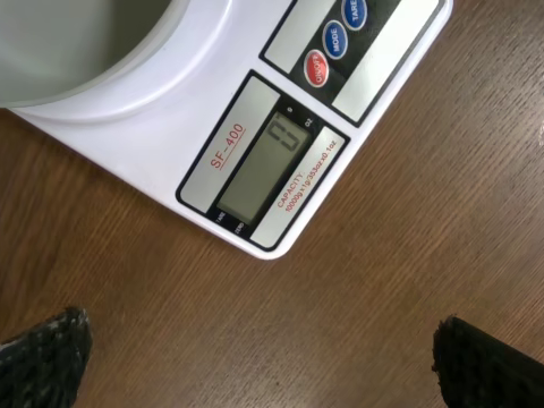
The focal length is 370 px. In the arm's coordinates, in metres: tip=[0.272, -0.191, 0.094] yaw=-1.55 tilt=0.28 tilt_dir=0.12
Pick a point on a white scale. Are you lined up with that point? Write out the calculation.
White scale: at (231, 124)
Going straight down, the gripper lands at: (272, 242)
Error right in the picture ~ -0.019 m
Error up in the picture ~ 0.056 m
Picture right, in the arm's axes = (cos(yaw), sin(yaw)) = (cos(-1.55), sin(-1.55)) = (0.021, -1.000)
Picture up, in the arm's axes = (-sin(yaw), cos(yaw)) = (1.000, 0.021)
Move = error right * picture right + error up * picture up = -0.019 * (0.021, -1.000) + 0.056 * (1.000, 0.021) = (0.056, 0.020) m
Target = tip + move = (0.272, -0.191) + (0.056, 0.020) = (0.328, -0.171) m
Length of the move = sqrt(0.056**2 + 0.020**2) = 0.059 m
Lined up (within 0.02 m)? 0.059 >= 0.02, so no
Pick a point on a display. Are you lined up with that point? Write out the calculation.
Display: at (282, 141)
Going straight down, the gripper lands at: (272, 242)
Error right in the picture ~ 0.004 m
Error up in the picture ~ 0.049 m
Picture right, in the arm's axes = (cos(yaw), sin(yaw)) = (cos(-1.55), sin(-1.55)) = (0.021, -1.000)
Picture up, in the arm's axes = (-sin(yaw), cos(yaw)) = (1.000, 0.021)
Move = error right * picture right + error up * picture up = 0.004 * (0.021, -1.000) + 0.049 * (1.000, 0.021) = (0.049, -0.003) m
Target = tip + move = (0.272, -0.191) + (0.049, -0.003) = (0.321, -0.194) m
Length of the move = sqrt(0.049**2 + (-0.003)**2) = 0.049 m
Lined up (within 0.02 m)? 0.049 >= 0.02, so no
